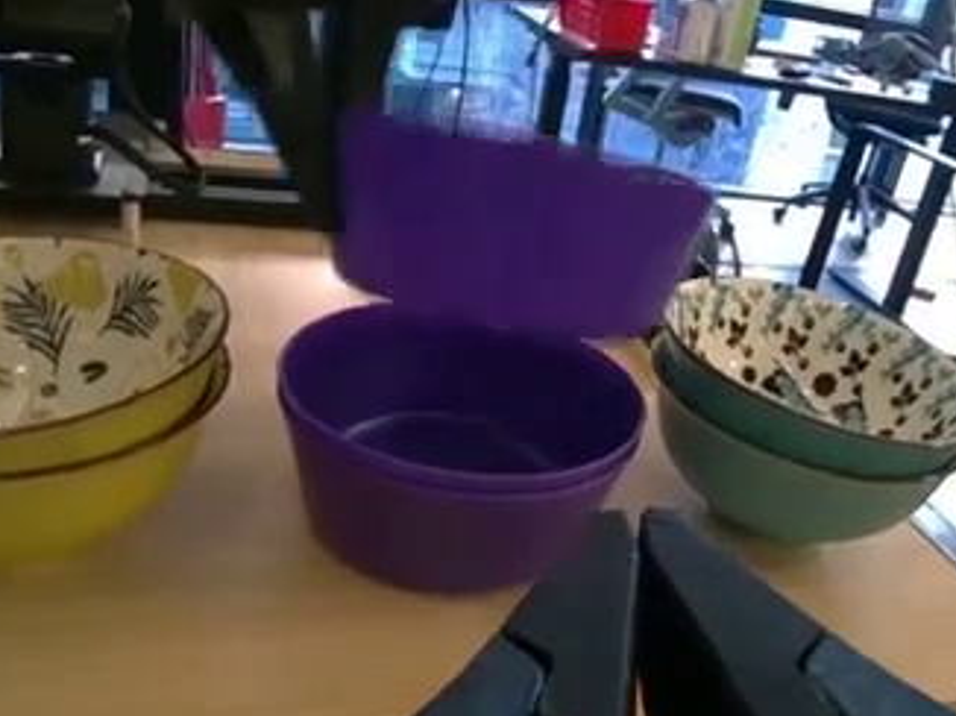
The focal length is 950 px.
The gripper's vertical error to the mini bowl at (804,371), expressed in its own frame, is 0.075 m down.
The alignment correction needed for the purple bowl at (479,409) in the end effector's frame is 0.038 m to the left and 0.078 m down.
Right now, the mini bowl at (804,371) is 0.294 m from the gripper tips.
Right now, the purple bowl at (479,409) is 0.253 m from the gripper tips.
